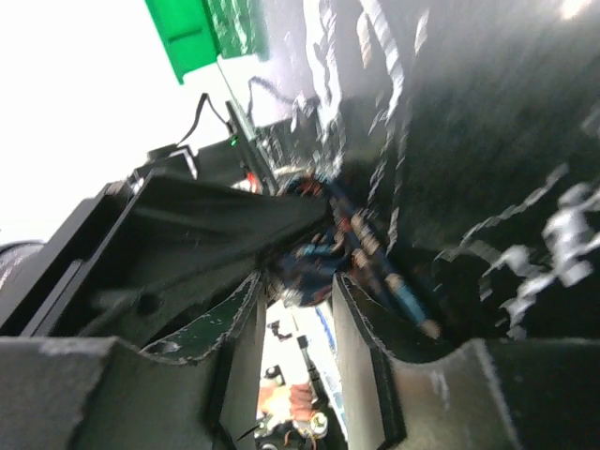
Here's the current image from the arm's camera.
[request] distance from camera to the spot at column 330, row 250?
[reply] 154 mm
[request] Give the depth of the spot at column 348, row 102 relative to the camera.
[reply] 112 mm
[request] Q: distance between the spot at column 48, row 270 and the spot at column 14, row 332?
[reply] 22 mm
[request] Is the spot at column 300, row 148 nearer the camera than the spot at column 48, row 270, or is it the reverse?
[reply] The spot at column 48, row 270
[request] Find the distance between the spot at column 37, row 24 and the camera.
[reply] 780 mm
